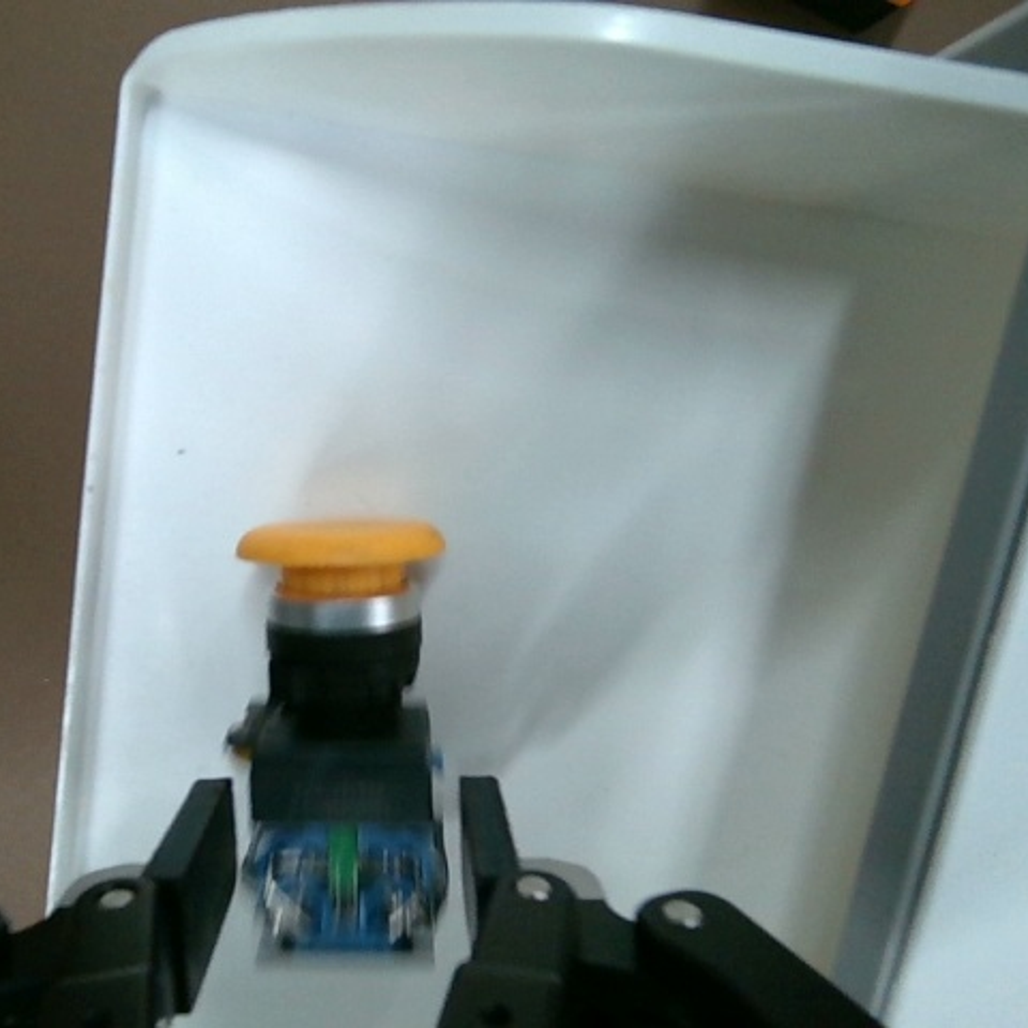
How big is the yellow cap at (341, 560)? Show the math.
Actual span ≈ 3.1 cm
Opposite edges: (247, 560), (422, 560)
Span in pixels = 422 − 247 = 175 px
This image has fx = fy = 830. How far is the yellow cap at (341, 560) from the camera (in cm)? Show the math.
Depth = focal length × actual span ÷ span in pixels = 830 × 3.1 ÷ 175 = 14.7 cm
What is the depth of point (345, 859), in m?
0.141
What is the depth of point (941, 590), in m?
0.131
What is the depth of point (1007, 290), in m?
0.158
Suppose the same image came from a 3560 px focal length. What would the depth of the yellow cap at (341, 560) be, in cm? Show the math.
Depth = focal length × actual span ÷ span in pixels = 3560 × 3.1 ÷ 175 = 63.1 cm
